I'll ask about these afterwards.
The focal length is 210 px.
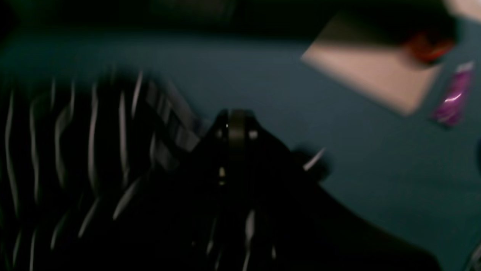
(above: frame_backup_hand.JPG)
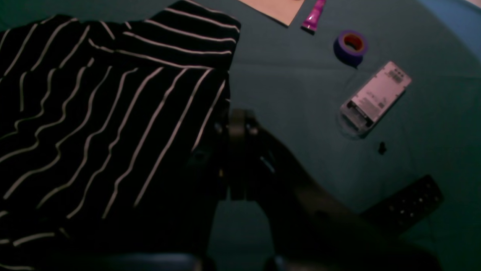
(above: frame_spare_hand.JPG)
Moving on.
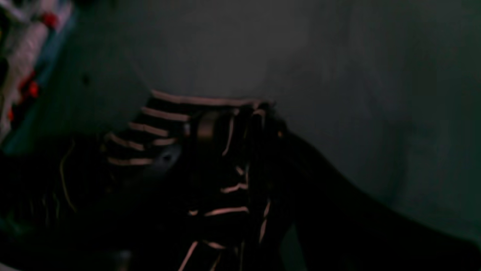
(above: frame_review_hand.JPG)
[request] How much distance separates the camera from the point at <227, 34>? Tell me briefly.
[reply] Roughly 28.4 centimetres from the viewpoint.
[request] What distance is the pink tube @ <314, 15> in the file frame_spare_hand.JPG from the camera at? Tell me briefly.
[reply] 35.4 centimetres.
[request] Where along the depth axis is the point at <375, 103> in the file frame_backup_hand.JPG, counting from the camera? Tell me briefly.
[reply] 24.8 centimetres or so.
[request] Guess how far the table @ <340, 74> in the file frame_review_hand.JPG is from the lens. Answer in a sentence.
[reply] It's about 21.3 centimetres away.
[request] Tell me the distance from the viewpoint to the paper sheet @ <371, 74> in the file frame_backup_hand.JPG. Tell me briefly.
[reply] About 26.1 centimetres from the camera.
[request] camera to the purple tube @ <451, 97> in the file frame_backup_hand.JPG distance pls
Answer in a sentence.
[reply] I'd say 24.9 centimetres.
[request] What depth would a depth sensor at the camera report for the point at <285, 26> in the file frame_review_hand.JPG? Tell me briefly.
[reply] Around 25.3 centimetres.
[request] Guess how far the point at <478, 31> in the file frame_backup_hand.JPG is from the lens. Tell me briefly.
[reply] Roughly 28.0 centimetres from the viewpoint.
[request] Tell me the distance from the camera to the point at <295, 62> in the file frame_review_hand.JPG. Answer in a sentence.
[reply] I'd estimate 23.5 centimetres.
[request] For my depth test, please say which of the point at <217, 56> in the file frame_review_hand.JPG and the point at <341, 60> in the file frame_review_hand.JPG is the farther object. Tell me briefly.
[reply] the point at <217, 56> in the file frame_review_hand.JPG
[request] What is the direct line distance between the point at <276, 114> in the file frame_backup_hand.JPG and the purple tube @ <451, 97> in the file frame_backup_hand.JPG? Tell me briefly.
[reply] Best guess: 21.5 centimetres.
